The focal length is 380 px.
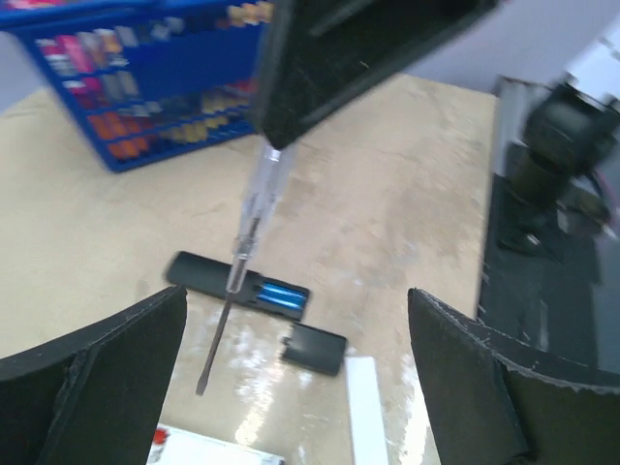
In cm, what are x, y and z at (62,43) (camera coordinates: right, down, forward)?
(-23.2, -17.6, 34.1)

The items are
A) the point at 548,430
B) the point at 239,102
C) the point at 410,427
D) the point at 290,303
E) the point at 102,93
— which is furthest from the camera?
the point at 239,102

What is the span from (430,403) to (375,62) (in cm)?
11.1

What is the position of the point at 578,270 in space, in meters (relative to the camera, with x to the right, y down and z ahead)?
(0.294, 0.039, 0.418)

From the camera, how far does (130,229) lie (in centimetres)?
43.3

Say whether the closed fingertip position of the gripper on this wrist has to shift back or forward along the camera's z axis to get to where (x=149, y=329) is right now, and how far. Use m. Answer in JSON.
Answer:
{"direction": "back", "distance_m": 0.034}

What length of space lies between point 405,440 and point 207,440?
0.524 feet

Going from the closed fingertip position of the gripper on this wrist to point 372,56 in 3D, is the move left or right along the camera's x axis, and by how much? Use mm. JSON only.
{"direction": "right", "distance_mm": 26}

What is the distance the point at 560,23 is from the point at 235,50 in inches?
20.05

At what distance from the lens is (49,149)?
1.673 feet

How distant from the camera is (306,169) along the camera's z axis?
0.509m

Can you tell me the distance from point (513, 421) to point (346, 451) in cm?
27.3

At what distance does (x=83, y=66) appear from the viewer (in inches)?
14.44

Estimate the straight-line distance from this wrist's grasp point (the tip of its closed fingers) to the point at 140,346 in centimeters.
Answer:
5.9

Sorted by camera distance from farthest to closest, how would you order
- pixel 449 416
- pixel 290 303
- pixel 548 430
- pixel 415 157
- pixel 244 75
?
1. pixel 415 157
2. pixel 244 75
3. pixel 290 303
4. pixel 449 416
5. pixel 548 430

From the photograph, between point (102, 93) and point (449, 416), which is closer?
point (449, 416)

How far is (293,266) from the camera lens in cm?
41.2

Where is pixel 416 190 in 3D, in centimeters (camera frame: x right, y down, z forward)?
(13.1, -5.9, 49.4)

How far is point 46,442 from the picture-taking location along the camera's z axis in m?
0.070

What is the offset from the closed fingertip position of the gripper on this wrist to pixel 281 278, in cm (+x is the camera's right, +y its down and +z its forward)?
(-2.9, 2.1, 25.4)

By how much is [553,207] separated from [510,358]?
0.457 metres

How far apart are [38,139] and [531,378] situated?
64.4 centimetres

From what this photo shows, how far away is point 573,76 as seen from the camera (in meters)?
0.363

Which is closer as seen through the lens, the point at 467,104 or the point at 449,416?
the point at 449,416

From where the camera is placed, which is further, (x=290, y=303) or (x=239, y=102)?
(x=239, y=102)

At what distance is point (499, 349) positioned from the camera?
88mm

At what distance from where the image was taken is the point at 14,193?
45.8cm
